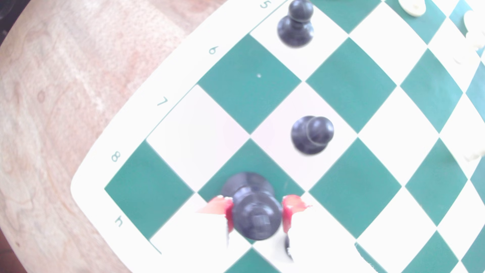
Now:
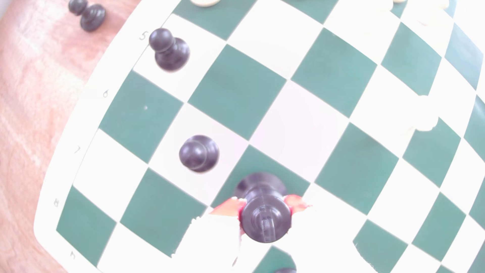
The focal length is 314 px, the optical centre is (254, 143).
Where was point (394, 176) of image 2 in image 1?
[460, 193]
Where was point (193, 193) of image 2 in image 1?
[292, 174]
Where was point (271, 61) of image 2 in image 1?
[385, 64]
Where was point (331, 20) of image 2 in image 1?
[434, 44]
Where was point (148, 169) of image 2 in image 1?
[249, 140]
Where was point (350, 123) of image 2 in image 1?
[439, 139]
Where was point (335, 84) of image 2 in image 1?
[432, 100]
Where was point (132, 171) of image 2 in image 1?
[232, 137]
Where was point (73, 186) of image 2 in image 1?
[145, 141]
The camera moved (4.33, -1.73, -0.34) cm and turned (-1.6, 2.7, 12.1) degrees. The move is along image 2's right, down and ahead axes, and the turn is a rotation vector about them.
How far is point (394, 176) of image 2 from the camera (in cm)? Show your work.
Match in image 1: (460, 193)
Lens distortion: too large to triangulate
Depth ≈ 15.2 cm
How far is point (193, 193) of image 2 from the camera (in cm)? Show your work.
Match in image 1: (292, 174)
Lens distortion: small
Without the rotation = (292, 174) rotated by (1.6, -2.7, -12.1) degrees = (282, 158)
Disparity in x = 282 - 193 = 89 px
Pixels from centre = 282 - 254 = 28 px
Depth = (focal length · move right - pixels from centre · move ahead) / disparity = (314 · 4.33 - 28 · (-0.34)) / 89 = (1359.62 - (-9.52)) / 89 = 1369.14 / 89 = 15.4 cm
